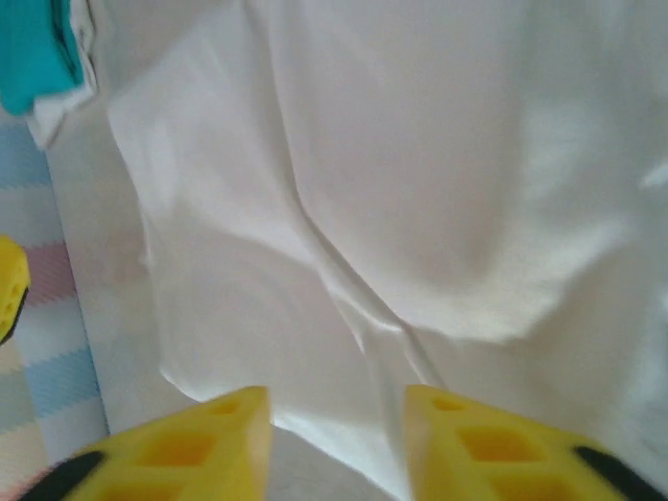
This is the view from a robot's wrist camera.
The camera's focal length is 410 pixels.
**Which is at less depth: the spot at (313, 271) or the spot at (638, 304)?**
the spot at (638, 304)

**camera to the spot at (33, 56) distance pls**
13.4 in

**Give me the range from the camera to the spot at (126, 427).**
21.1 in

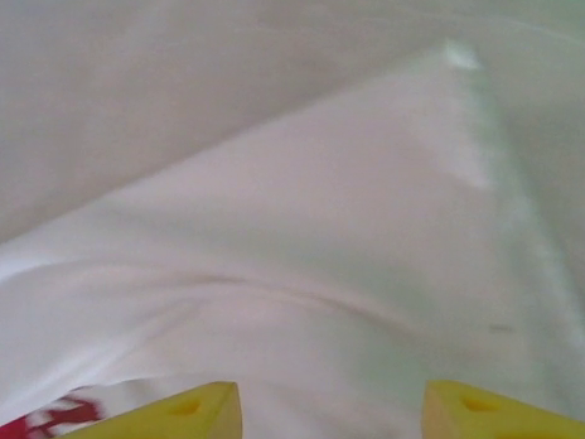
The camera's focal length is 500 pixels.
**Which is at less depth: the spot at (496, 411) or the spot at (446, 131)?**
the spot at (496, 411)

**camera to the spot at (238, 352) distance pls**
7.6 in

**Give me the range from the camera to the spot at (544, 244).**
5.6 in

